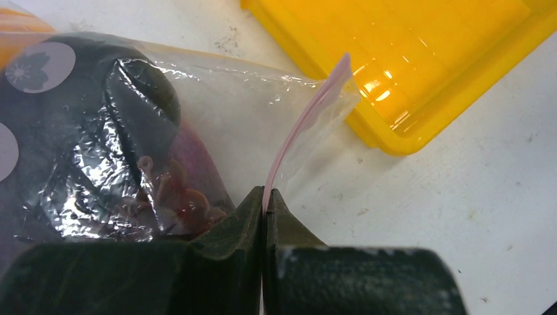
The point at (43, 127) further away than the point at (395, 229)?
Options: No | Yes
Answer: No
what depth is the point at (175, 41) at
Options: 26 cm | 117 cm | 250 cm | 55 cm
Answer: 26 cm
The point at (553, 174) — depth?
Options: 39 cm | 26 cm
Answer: 26 cm
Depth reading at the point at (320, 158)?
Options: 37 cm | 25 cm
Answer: 25 cm
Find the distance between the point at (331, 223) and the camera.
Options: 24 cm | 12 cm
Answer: 24 cm
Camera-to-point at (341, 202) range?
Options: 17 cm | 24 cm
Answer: 24 cm
